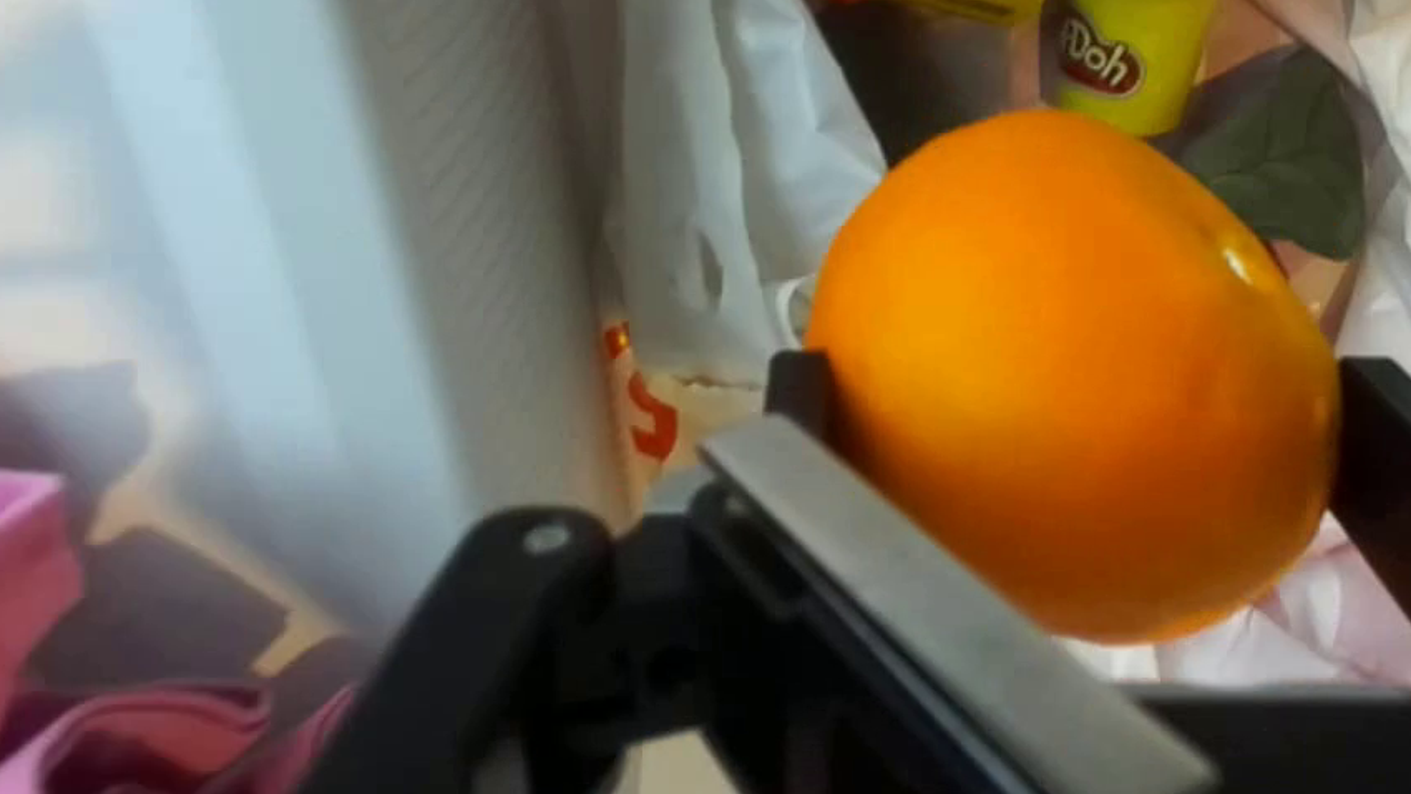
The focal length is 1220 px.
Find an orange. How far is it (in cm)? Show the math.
Position in the image: (1064, 333)
Endpoints: (874, 191), (1292, 560)
Span in pixels = √((1292 - 874)² + (560 - 191)²) = 558 px
Real span ≈ 7.0 cm
Depth = focal length × real span / span in pixels = 1220 × 7.0 / 558 = 15.3 cm
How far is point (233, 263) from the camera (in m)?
0.203
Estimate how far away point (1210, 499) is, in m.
0.140
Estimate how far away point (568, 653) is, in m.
0.099
